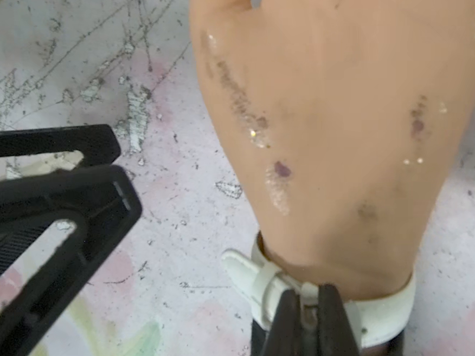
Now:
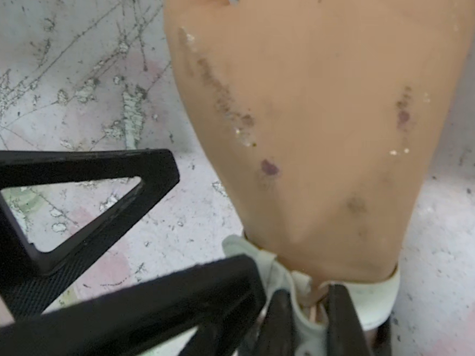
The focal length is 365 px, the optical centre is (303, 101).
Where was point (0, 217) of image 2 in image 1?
moved
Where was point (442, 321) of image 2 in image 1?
[442, 320]
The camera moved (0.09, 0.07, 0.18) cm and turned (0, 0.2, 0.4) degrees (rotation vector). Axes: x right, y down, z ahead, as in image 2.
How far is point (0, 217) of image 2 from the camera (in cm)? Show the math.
Match in image 1: it moved, so can't triangulate
Depth ≈ 12.7 cm
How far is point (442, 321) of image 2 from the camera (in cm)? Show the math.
Match in image 1: (442, 320)
Lens distortion: small, but non-square pixels can throw off triangulation
Depth ≈ 13.9 cm
